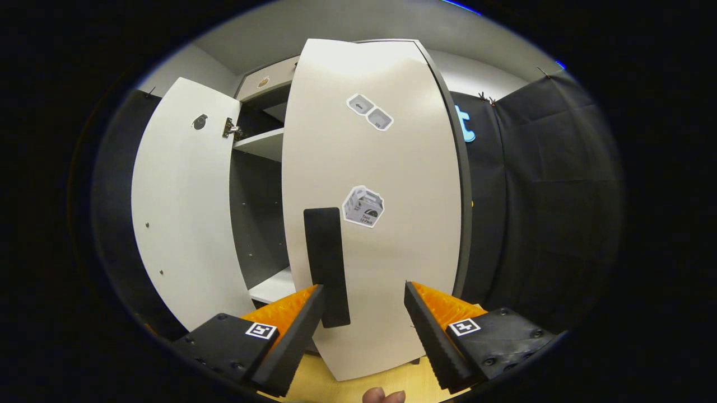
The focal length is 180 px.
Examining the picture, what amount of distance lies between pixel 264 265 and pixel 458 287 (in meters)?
0.520

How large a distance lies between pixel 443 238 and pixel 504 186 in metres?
0.896

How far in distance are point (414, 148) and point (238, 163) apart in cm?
42.5

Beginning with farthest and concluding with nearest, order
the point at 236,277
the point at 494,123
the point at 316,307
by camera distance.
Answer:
the point at 494,123, the point at 236,277, the point at 316,307

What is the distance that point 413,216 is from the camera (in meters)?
0.246

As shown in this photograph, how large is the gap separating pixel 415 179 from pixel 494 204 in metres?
0.861

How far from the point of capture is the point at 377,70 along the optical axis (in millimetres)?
236

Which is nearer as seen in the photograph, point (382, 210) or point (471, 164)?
point (382, 210)

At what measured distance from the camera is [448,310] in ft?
0.275

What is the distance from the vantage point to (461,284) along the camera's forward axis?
0.801 ft

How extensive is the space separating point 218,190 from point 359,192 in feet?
1.080

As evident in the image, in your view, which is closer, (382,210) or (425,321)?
(425,321)

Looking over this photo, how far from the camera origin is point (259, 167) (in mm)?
479

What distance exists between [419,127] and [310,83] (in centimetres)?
20.0

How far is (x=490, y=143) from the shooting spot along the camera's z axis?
780mm

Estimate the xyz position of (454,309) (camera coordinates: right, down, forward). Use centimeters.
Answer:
(5.9, 7.4, 8.4)

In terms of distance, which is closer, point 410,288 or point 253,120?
point 410,288

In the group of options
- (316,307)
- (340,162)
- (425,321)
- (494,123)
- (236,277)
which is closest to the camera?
(425,321)

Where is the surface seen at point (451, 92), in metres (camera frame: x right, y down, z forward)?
(0.596, -0.834, 0.823)

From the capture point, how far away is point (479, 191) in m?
0.801

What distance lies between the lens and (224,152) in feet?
1.053

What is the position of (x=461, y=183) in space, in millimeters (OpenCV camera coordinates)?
(160, -39, 248)

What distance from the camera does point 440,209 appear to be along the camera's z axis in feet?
0.811
